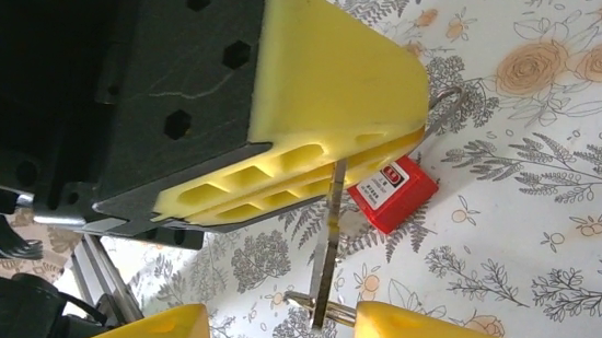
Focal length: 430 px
> Does the gripper's current heading pass within 0.04 metres of the key located at (330,228)?
A. Yes B. No
A
> right or left: where does the silver shackle located at (449,102) have to go to get to the key located at (330,228)?
A. right B. left
B
> For reaching the red padlock located at (394,193), does the silver shackle located at (449,102) go up or down in the picture?
A. down B. up
A
> which way do i move the gripper sideways to get away from the red padlock located at (394,193)?
A. left B. right
A
> The key located at (330,228) is staying where it is; to get the red padlock located at (394,193) there, must it go farther from the camera or closer to it?
A. farther B. closer
B
> Moving the silver shackle located at (449,102) so it sits at the key located at (330,228): farther from the camera, or closer to the camera?
A. closer B. farther
A
